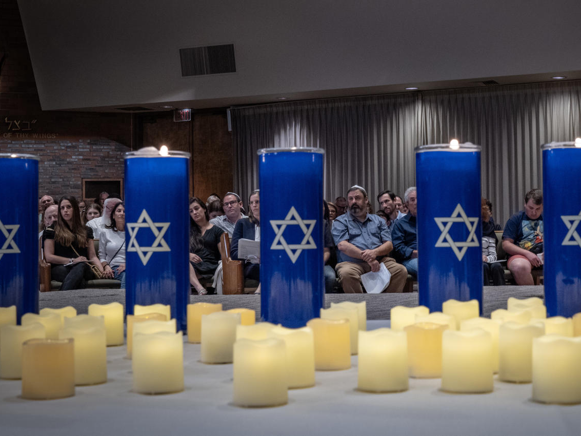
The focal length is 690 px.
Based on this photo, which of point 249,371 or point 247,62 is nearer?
point 249,371

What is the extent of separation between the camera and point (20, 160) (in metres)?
1.49

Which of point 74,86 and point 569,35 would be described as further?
point 74,86

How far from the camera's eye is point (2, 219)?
4.81 ft

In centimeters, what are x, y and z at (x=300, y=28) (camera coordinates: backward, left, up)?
(-920, -13, 251)

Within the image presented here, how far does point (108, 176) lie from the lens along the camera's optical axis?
12373 millimetres

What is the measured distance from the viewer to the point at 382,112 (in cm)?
1065

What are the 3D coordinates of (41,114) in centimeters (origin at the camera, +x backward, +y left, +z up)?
(-1194, 426, 177)

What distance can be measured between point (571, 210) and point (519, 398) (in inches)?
23.1

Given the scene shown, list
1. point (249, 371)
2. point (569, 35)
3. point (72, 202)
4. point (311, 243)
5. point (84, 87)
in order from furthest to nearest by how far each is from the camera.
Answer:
point (84, 87), point (569, 35), point (72, 202), point (311, 243), point (249, 371)

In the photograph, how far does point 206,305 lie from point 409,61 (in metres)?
8.24

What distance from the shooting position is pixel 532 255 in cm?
550

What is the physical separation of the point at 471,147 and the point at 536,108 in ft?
29.7

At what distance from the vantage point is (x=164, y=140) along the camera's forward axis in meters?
12.3

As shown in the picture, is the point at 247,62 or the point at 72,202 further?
the point at 247,62

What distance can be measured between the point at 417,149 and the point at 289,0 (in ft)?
26.2

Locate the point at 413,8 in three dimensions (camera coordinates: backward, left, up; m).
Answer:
(-8.68, -1.54, 2.62)

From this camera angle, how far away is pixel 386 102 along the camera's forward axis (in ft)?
34.7

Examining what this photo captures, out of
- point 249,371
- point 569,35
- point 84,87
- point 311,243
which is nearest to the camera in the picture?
point 249,371

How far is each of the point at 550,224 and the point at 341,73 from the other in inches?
330

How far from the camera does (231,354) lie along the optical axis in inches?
47.0

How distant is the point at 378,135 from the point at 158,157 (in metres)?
9.53

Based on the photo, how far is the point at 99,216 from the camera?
8368 mm
